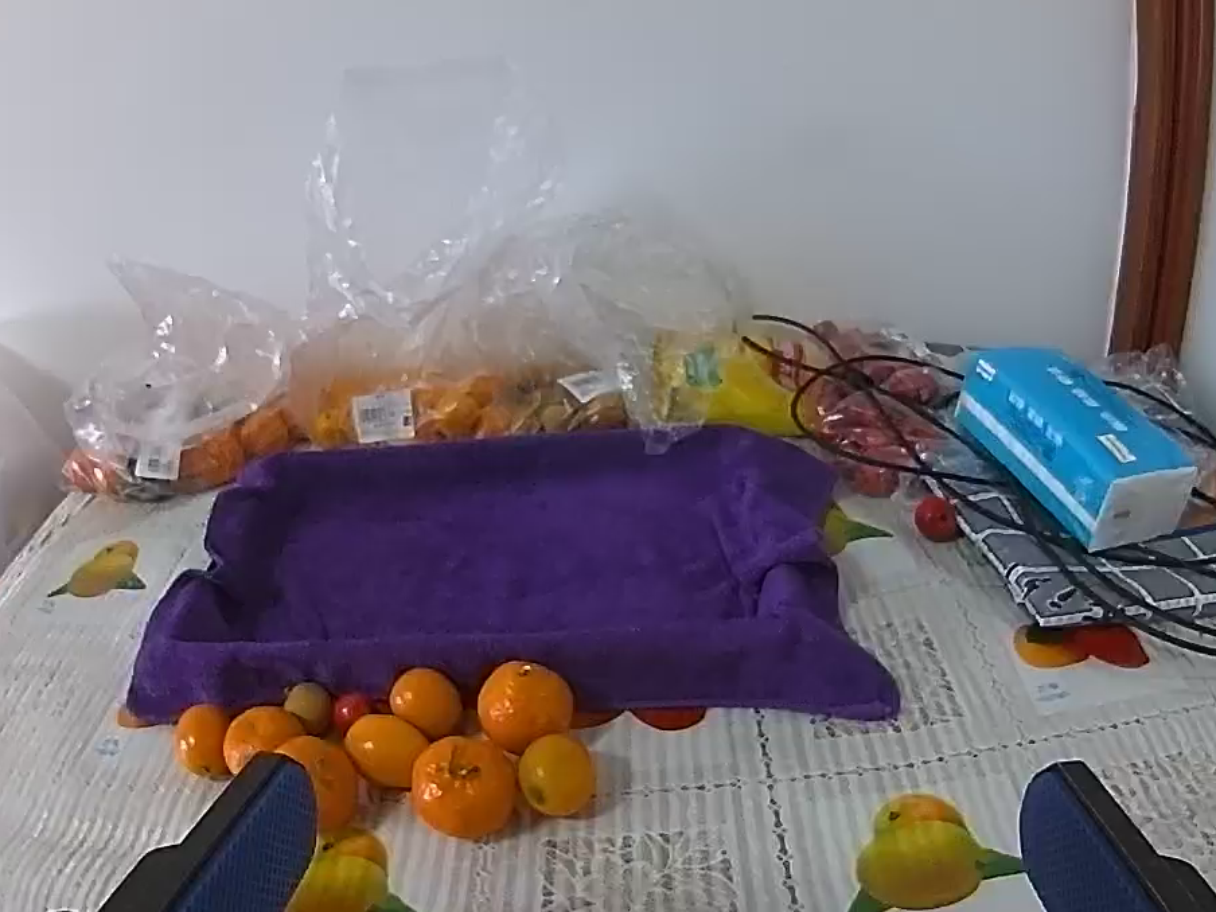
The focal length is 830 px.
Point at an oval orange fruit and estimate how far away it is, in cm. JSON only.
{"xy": [522, 700], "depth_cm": 35.0}
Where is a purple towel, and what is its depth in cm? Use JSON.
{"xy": [671, 577], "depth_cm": 46.7}
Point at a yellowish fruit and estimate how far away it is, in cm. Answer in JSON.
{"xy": [553, 766], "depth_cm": 32.7}
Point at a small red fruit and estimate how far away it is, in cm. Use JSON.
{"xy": [934, 517], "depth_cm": 48.9}
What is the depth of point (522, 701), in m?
0.350
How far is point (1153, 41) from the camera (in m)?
0.530
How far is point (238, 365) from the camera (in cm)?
49.6
